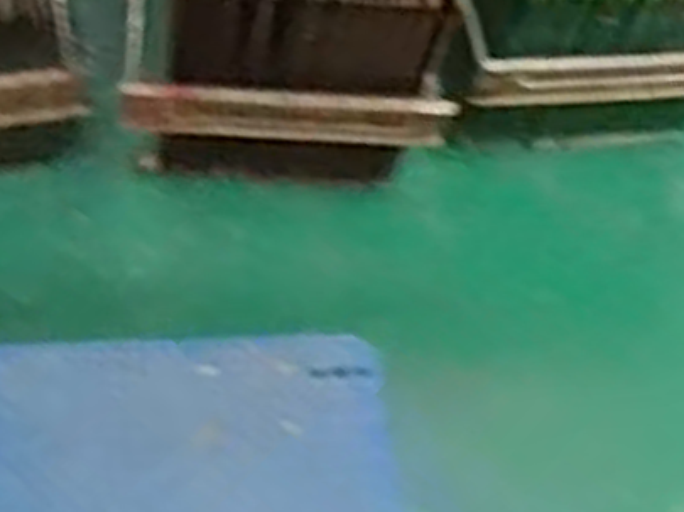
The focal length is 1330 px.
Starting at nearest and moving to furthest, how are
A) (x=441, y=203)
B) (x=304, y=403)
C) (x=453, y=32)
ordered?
(x=304, y=403), (x=453, y=32), (x=441, y=203)

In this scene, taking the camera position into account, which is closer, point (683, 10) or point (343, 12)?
point (343, 12)

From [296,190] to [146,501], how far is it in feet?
1.859

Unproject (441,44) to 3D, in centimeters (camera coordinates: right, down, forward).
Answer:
(12.5, -26.6, 167.3)

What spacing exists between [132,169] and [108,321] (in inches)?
8.61

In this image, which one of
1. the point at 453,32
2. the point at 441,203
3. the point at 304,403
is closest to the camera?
the point at 304,403

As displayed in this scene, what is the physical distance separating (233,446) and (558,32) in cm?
69.9

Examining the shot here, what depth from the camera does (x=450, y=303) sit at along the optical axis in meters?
1.868

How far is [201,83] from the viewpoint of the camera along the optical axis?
65.48 inches

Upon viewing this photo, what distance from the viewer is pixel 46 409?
1.461 m

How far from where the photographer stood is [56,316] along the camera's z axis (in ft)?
5.964

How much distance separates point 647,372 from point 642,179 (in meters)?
0.277

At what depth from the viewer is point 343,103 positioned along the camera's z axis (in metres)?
1.715

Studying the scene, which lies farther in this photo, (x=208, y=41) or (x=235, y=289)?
(x=235, y=289)

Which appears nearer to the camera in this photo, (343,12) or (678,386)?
(343,12)

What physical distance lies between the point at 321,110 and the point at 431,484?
497 mm

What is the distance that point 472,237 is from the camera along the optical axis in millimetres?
1880

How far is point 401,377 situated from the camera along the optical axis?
179.3cm

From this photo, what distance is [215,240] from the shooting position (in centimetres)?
183.4

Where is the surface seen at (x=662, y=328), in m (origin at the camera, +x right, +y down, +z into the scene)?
(0.460, 0.103, 1.950)

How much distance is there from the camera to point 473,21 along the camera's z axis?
1669 mm

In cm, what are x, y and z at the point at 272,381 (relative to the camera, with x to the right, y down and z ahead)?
(-7.7, 13.7, 148.1)

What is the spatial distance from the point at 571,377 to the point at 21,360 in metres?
0.785
